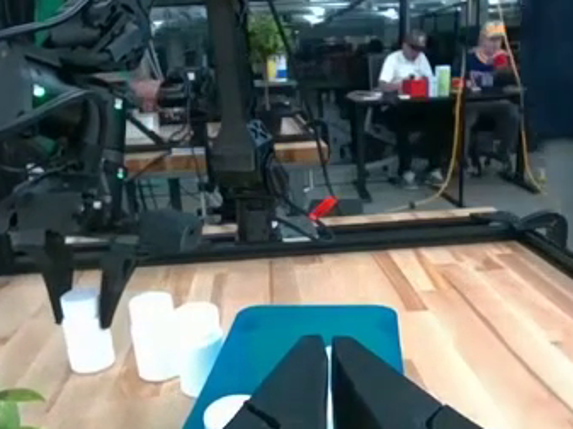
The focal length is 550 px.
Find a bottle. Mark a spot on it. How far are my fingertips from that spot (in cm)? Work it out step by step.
Where the fingertips would meet: pixel (339, 364), depth ≈ 10.9 cm
Bottle: pixel (90, 349), depth ≈ 50.0 cm
Forward = object depth − fingertip depth = 50.0 − 10.9 = 39.1 cm
Right of the fingertips ≈ -18.8 cm
Down from the fingertips ≈ 5.4 cm
Distance = √(forward² + right² + down²) = √(39.1² + (-18.8)² + 5.4²) = 43.7 cm
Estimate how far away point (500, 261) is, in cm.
71.1
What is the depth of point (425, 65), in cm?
388.8
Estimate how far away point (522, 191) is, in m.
4.127
